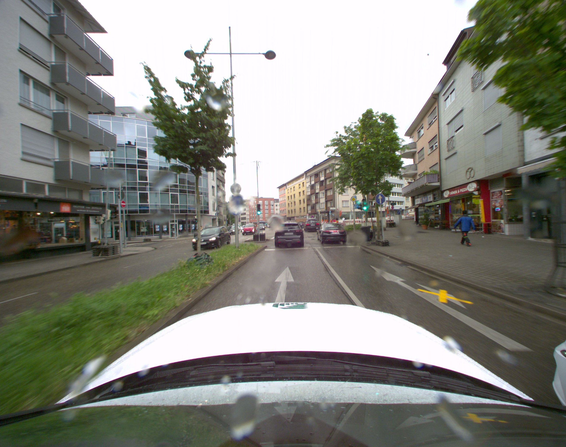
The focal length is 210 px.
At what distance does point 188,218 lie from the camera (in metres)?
33.6

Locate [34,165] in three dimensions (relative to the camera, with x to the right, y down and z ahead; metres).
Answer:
(-13.71, -3.04, 11.50)

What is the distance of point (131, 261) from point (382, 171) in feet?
46.2

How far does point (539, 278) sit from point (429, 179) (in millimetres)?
17883

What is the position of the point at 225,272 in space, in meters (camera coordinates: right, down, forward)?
(-1.76, 1.44, 6.09)

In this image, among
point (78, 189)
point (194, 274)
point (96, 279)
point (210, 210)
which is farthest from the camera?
point (210, 210)

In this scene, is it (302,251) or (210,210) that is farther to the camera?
(210,210)

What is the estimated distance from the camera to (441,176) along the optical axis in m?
19.4

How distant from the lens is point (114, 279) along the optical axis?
21.2 ft

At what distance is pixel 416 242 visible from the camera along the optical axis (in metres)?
12.2

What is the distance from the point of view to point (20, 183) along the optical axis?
433 inches

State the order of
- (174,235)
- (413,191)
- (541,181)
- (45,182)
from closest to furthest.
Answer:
(541,181)
(45,182)
(413,191)
(174,235)

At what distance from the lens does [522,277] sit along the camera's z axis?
498cm

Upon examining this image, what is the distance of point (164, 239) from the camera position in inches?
1170

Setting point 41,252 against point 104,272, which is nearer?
point 104,272

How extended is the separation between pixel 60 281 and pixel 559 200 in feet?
62.9

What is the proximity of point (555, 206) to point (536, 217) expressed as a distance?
121cm

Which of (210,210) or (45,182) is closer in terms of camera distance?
(45,182)

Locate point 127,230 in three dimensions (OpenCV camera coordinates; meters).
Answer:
(-21.29, 1.09, 28.34)

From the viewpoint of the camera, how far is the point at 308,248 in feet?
38.3

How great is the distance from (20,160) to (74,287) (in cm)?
1059

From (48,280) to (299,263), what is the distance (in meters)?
8.80

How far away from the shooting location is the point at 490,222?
559 inches
